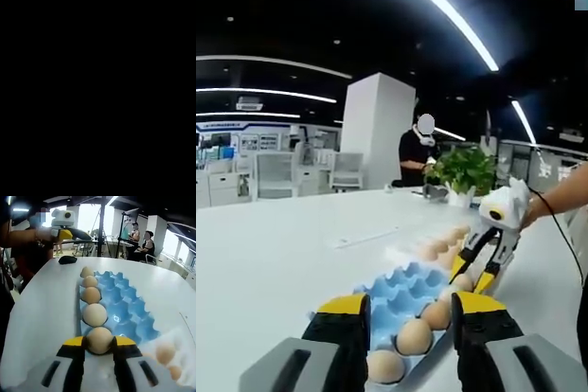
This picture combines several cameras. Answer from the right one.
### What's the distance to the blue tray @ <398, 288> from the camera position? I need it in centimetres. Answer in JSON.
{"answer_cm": 28.9}

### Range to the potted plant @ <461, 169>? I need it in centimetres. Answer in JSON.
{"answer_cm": 91.4}

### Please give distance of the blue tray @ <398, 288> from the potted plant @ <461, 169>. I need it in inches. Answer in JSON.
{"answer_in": 29.6}

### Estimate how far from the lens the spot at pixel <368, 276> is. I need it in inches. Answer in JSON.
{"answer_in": 14.7}

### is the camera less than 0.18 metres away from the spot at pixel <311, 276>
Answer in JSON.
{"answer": false}

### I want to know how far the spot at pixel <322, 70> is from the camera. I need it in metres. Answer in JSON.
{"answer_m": 3.387}

